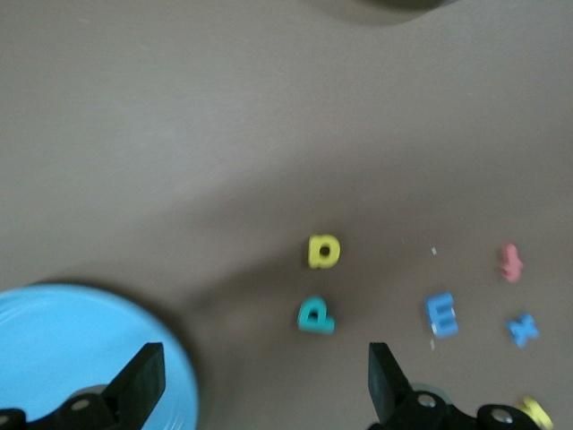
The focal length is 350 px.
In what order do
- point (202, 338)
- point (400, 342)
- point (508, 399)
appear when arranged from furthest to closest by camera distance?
point (508, 399)
point (400, 342)
point (202, 338)

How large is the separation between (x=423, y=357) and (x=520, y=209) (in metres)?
0.159

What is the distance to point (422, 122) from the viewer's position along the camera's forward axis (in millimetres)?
281

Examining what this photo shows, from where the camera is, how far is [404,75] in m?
0.273

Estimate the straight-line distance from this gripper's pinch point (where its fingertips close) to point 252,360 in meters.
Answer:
0.137

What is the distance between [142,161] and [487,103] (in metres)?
0.280

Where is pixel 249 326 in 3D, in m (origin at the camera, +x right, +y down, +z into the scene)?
(-0.033, 0.088, 0.283)

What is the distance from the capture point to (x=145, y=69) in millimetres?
244

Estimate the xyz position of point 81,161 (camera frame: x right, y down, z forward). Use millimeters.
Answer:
(-149, -41, 247)

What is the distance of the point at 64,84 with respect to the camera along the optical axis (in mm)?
238

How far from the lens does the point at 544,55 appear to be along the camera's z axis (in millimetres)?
290

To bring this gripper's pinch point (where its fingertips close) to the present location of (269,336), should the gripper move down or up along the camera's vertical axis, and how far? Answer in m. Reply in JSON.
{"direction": "down", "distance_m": 0.035}

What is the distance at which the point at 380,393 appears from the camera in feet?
0.428

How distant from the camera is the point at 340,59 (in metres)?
0.264

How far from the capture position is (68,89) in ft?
0.783

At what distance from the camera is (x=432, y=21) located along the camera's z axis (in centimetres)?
27.1

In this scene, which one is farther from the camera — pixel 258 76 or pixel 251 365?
pixel 251 365

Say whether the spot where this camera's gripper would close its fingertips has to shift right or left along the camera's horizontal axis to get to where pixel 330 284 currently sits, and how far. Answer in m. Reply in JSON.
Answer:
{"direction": "right", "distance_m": 0.045}

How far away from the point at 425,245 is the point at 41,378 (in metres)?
0.318

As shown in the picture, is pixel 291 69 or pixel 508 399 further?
pixel 508 399

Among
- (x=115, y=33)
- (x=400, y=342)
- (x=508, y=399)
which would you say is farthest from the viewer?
(x=508, y=399)

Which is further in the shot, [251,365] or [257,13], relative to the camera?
[251,365]

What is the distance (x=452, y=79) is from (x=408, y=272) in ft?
0.537

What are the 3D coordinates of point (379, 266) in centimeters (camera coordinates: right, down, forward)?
(7.6, 4.0, 29.3)

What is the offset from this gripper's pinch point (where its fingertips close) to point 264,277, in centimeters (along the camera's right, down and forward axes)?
(-1.0, -1.5, 11.5)

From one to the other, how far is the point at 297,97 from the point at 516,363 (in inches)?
12.63

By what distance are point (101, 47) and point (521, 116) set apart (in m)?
0.335
